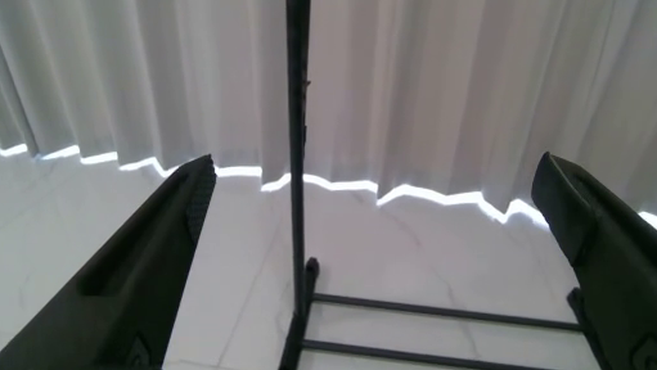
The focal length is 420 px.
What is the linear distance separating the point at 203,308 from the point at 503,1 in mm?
1154

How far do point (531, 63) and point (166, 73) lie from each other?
1.158 m

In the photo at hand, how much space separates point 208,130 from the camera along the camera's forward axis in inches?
59.51

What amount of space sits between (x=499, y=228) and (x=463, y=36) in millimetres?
625

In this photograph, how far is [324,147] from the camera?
1473 millimetres

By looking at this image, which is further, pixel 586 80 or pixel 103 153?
pixel 103 153

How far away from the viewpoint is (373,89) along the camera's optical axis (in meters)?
1.330

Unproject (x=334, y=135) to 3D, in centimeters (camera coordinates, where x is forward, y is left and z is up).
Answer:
(143.2, -2.4, 17.0)

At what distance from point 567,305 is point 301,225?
81.2 cm

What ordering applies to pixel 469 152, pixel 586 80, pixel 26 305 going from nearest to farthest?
pixel 26 305, pixel 586 80, pixel 469 152

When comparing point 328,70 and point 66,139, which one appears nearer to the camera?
point 328,70

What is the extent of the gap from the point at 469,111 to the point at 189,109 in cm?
95.8

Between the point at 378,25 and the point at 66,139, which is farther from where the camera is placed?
the point at 66,139

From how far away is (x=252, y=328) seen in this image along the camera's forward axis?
101.1 centimetres

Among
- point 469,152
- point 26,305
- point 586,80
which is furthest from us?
point 469,152

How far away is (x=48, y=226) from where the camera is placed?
1277mm

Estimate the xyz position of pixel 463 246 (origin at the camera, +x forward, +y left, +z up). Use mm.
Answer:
(1288, -423, -191)

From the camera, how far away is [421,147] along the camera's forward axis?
141.7 cm

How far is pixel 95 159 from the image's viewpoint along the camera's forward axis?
156.3cm

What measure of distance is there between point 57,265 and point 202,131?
2.040 feet

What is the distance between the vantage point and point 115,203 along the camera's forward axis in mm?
1381

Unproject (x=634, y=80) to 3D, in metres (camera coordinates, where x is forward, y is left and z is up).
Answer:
(1.212, -0.920, 0.315)

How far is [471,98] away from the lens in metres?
1.298
